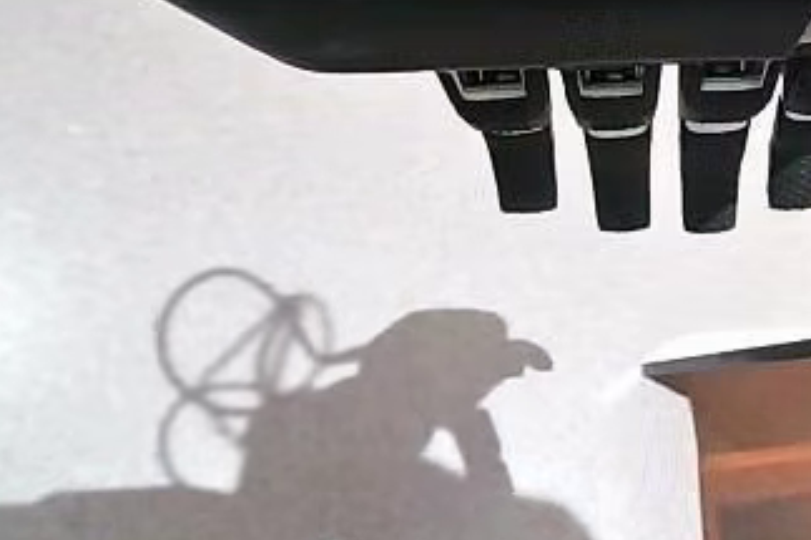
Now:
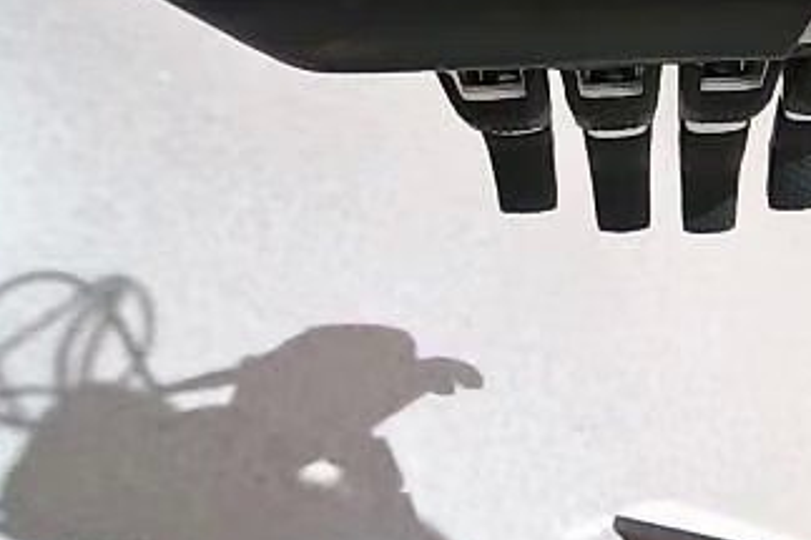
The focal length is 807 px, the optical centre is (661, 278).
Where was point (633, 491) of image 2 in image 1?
[651, 337]
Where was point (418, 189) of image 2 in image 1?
[352, 144]
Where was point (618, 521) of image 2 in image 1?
[646, 368]
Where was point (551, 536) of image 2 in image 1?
[590, 402]
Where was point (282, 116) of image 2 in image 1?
[200, 125]
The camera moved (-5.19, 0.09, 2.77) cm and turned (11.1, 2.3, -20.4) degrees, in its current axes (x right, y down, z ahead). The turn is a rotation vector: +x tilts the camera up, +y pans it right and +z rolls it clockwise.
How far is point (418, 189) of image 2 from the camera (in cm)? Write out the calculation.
Same point in image 1: (352, 144)
Lens distortion: small
Without the rotation = (352, 144) rotated by (-11.1, -2.3, 20.4) degrees = (362, 194)
Disparity in x = 362 - 418 = -56 px
Pixels from centre = 362 - 661 = -299 px
Depth = (focal length * move right - pixels from centre * move ahead) / disparity = (807 * (-5.19) - (-299) * 2.77) / (-56) = (-4188.33 - (-828.23)) / (-56) = -3360.1 / (-56) = 60.0 cm
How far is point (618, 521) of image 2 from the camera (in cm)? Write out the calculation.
Same point in image 1: (646, 368)
Lens distortion: small
Without the rotation = (646, 368) rotated by (-11.1, -2.3, 20.4) degrees = (553, 511)
Disparity in x = 553 - 618 = -65 px
Pixels from centre = 553 - 661 = -108 px
Depth = (focal length * move right - pixels from centre * move ahead) / disparity = (807 * (-5.19) - (-108) * 2.77) / (-65) = (-4188.33 - (-299.16)) / (-65) = -3889.17 / (-65) = 59.8 cm
